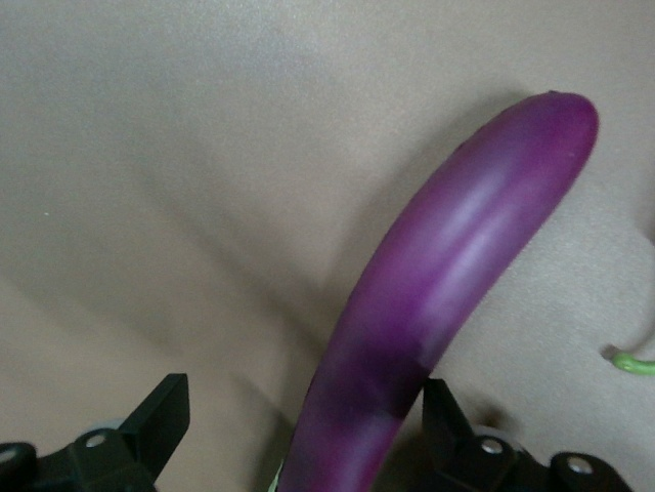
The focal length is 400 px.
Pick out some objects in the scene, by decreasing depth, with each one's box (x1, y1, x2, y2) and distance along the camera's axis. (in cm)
- green chili pepper: [612, 353, 655, 375], 15.5 cm
- purple eggplant: [277, 92, 599, 492], 11.7 cm

